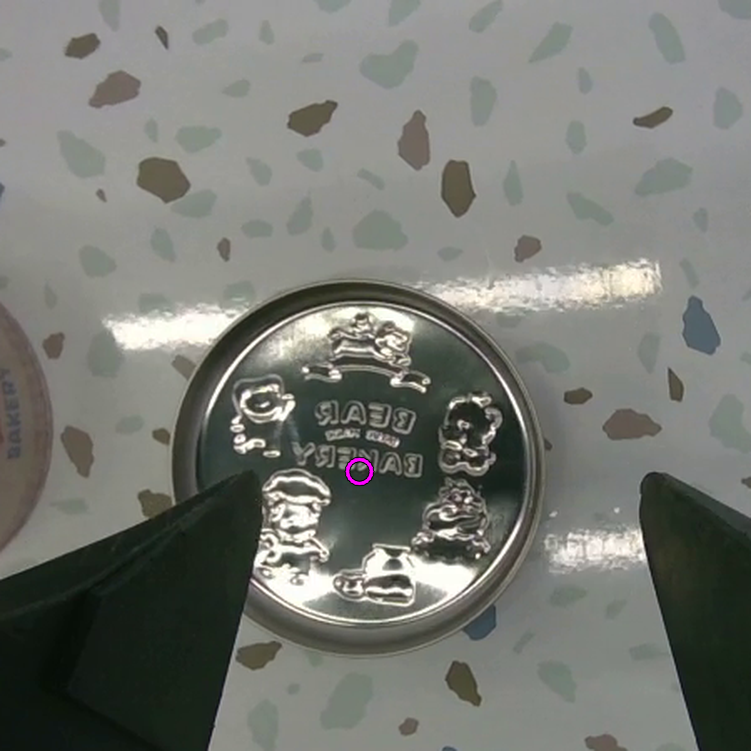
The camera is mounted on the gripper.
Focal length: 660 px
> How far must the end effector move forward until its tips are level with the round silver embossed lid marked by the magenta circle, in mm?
61 mm
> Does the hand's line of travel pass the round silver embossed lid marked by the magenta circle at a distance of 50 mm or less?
no
